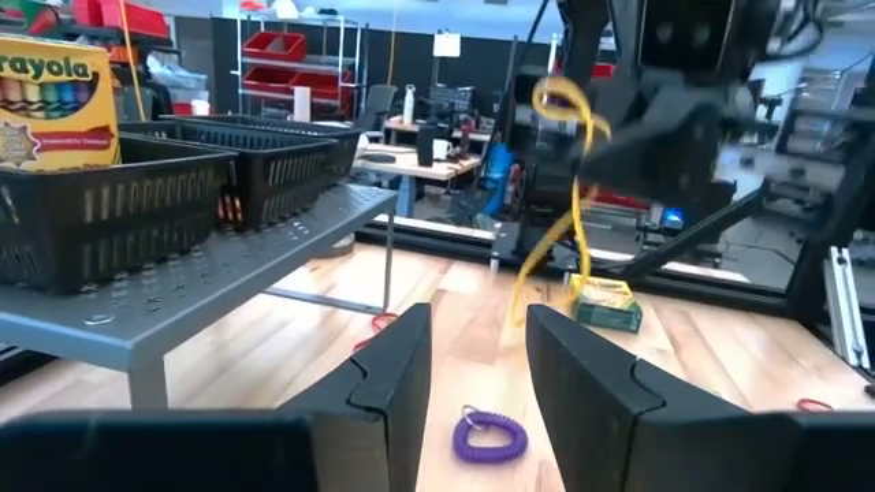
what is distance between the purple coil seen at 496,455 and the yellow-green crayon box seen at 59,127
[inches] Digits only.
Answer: 12.4
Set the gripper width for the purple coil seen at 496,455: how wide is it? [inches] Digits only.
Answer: 2.1
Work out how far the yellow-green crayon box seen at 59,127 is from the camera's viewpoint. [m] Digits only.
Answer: 0.216
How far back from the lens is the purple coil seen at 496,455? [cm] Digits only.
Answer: 30.0
